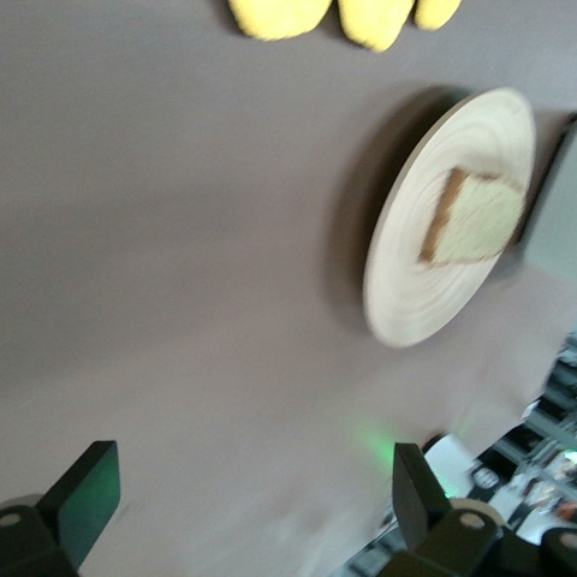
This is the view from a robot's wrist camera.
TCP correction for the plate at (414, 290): Right by 16.8 cm; up by 3.0 cm.
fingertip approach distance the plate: 41.3 cm.
